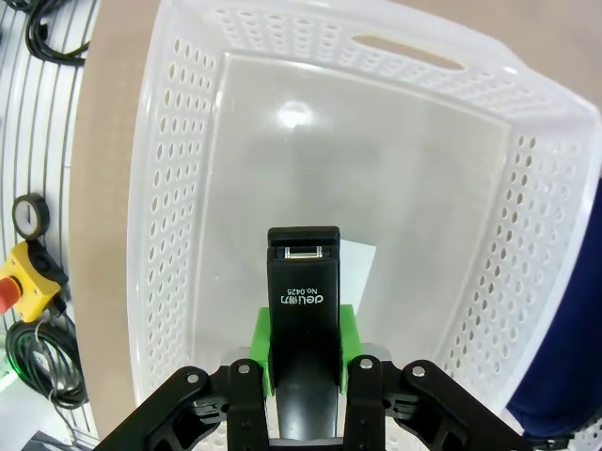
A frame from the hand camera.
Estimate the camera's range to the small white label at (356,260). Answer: 21.5 centimeters.
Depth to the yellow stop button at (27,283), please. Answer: Somewhere near 31.2 centimeters.
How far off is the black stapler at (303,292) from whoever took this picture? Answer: I'd estimate 11.7 centimeters.
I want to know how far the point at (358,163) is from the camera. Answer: The depth is 19.8 centimeters.
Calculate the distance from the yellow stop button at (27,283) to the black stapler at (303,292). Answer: 38.5 centimeters or so.
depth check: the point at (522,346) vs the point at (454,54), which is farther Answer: The point at (522,346) sits farther back.
